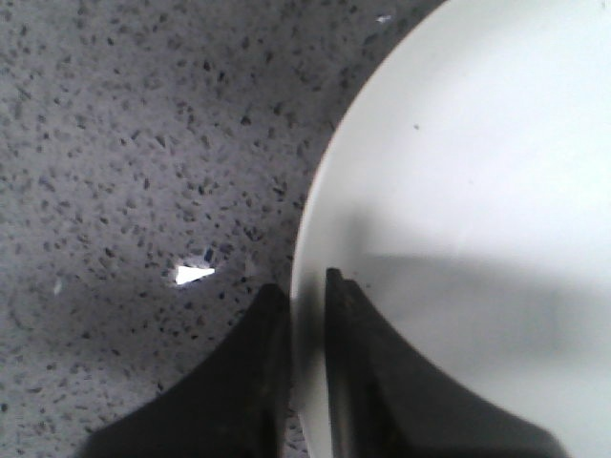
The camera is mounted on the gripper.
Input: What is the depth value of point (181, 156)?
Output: 127 mm
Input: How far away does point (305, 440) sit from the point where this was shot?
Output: 129 mm
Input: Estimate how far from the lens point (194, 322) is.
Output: 129 mm
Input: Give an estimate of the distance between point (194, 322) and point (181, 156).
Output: 45 mm
